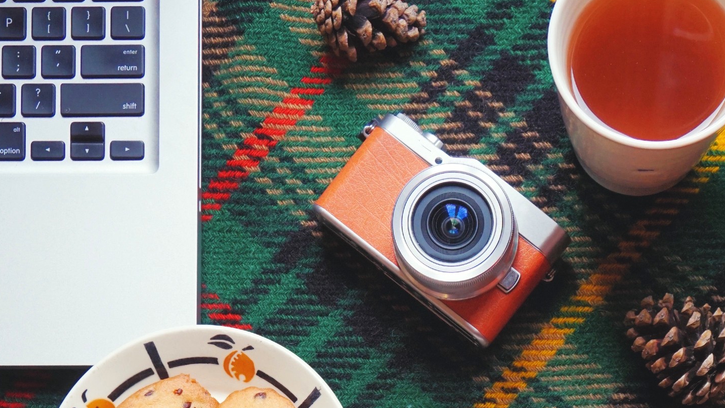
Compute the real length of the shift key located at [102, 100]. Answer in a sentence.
The estimate for the length of the shift key located at [102, 100] is 1.6 inches.
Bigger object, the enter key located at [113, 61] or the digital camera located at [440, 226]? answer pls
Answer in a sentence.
Taking the enter key located at [113, 61] and the digital camera located at [440, 226] at their real sizes, the bigger is the digital camera.
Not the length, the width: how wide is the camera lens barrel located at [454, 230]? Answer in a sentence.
The width of the camera lens barrel located at [454, 230] is 2.4 inches.
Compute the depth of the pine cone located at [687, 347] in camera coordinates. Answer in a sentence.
The pine cone located at [687, 347] sits 24.5 inches from the camera.
